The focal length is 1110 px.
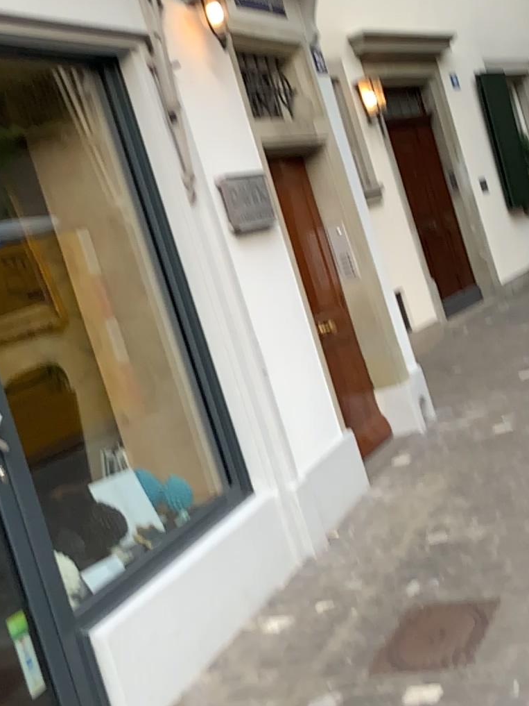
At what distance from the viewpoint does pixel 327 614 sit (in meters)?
4.21

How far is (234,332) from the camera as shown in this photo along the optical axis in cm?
492

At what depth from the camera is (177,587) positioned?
4084 mm

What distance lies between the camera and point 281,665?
3.85 m

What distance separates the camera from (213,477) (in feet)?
16.1

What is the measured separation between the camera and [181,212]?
15.8 ft

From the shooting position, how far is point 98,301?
492 centimetres

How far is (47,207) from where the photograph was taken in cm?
492

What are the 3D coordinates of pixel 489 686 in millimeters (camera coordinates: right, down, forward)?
(644, 954, 3260)

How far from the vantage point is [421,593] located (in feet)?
13.6

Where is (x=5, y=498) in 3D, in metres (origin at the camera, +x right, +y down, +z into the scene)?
(-0.82, 0.46, 3.52)

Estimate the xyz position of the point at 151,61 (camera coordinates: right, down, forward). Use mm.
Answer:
(-492, -1262, 4734)
